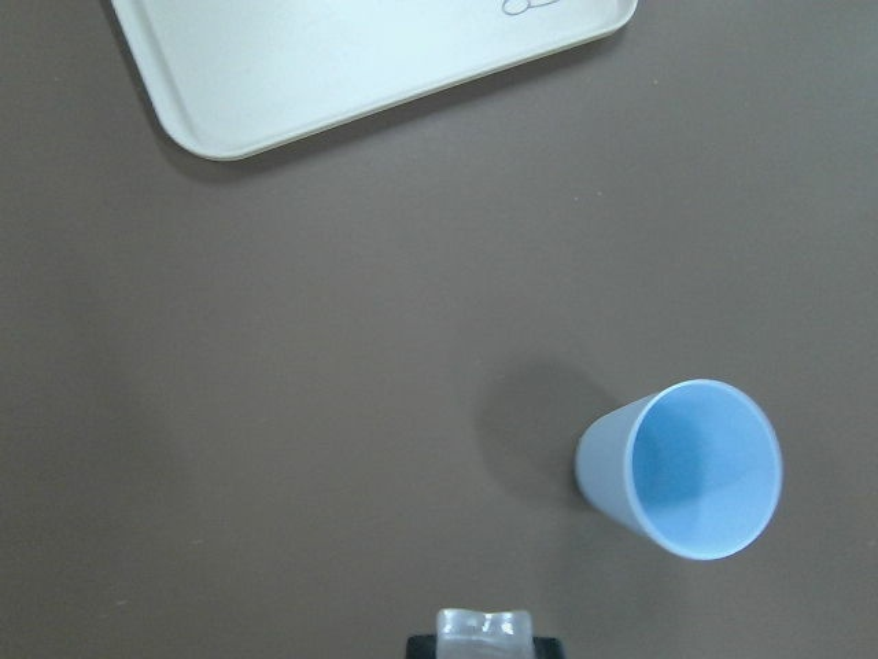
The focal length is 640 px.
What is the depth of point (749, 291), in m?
0.399
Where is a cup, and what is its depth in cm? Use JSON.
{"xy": [681, 466], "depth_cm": 34.4}
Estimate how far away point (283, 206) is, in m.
0.355
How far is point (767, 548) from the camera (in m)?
0.372
